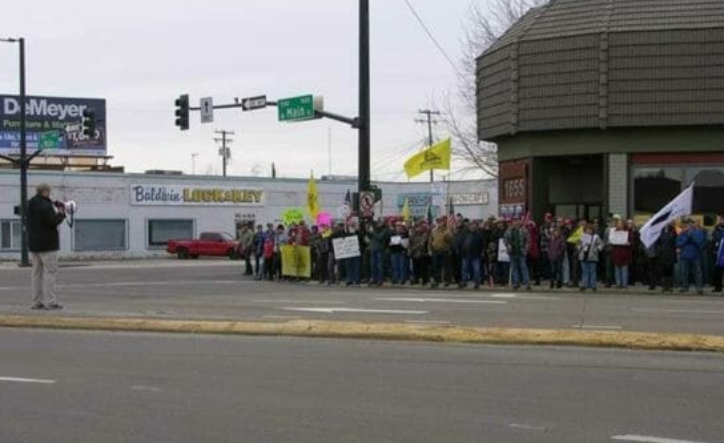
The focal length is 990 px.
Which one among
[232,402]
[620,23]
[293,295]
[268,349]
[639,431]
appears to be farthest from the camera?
[620,23]

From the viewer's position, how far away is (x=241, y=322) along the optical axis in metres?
14.2

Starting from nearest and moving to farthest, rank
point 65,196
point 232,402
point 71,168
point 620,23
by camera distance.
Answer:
point 232,402 → point 620,23 → point 65,196 → point 71,168

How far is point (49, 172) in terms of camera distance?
175ft

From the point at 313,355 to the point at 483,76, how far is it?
754 inches

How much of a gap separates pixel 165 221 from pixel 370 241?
34754 mm

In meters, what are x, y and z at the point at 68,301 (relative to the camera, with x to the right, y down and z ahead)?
(-5.76, 1.57, 19.44)

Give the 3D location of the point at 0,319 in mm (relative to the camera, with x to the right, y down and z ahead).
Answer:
(-5508, 1501, 15093)

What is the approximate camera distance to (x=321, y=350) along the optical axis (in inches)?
470

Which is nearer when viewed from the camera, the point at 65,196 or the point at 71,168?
the point at 65,196

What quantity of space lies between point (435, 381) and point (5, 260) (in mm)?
45463

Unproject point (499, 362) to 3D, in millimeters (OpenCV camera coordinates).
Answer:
(1496, 1532, 10796)

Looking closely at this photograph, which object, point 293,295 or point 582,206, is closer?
point 293,295

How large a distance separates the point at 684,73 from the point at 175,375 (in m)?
18.9

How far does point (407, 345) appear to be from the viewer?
12.4m

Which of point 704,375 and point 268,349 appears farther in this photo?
point 268,349

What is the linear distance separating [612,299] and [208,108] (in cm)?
1904

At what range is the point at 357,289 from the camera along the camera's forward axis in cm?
2406

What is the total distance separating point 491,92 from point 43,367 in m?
20.1

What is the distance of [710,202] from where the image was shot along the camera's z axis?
84.3 feet

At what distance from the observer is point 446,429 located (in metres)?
7.50

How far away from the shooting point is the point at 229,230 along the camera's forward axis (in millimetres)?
61266

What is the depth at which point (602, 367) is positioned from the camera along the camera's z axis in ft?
34.0
